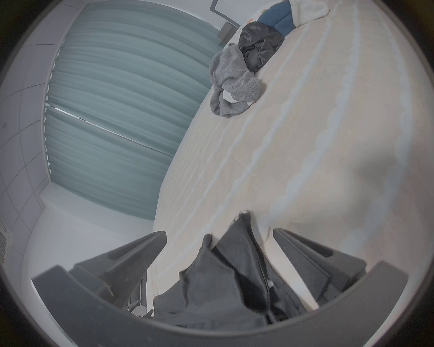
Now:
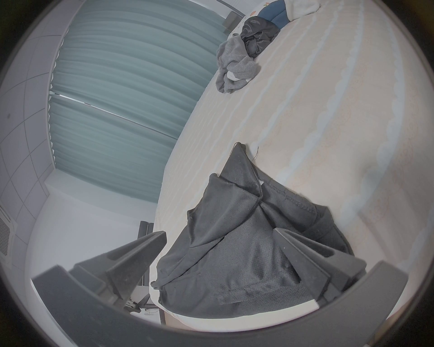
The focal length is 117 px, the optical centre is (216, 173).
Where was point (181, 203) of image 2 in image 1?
[174, 247]
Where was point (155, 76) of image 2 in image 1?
[149, 91]
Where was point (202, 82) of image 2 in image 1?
[198, 97]
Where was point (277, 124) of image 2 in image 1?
[303, 197]
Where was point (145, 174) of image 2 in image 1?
[141, 192]
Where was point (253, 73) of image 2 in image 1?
[257, 94]
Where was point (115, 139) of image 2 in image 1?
[110, 156]
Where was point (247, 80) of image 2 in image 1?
[249, 104]
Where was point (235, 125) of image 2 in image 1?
[235, 172]
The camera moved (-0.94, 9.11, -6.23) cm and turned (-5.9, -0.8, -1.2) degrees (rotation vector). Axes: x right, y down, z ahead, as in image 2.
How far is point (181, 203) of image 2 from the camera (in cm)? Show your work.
In image 1: (174, 247)
Lens distortion: too large to triangulate
Depth by eye ≈ 42.2 cm
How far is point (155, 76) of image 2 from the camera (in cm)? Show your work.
In image 1: (149, 91)
Lens distortion: too large to triangulate
Depth by eye ≈ 106.7 cm
